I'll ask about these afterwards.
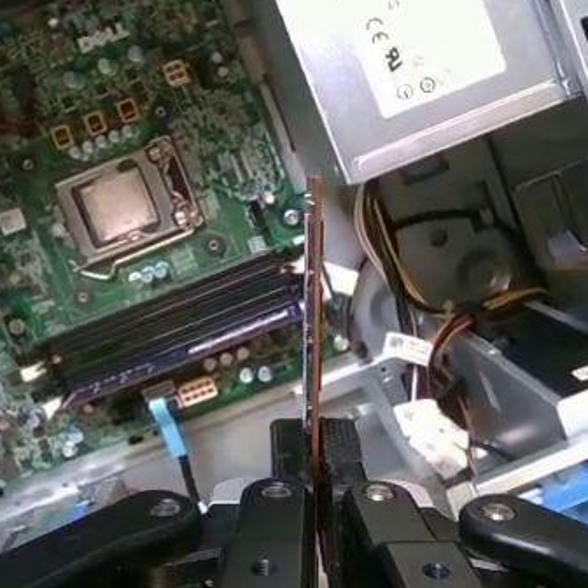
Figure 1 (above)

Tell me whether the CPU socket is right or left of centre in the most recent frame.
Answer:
Left
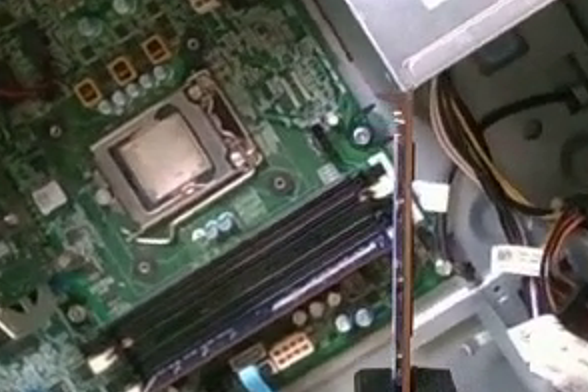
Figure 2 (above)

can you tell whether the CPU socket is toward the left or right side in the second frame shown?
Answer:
Left
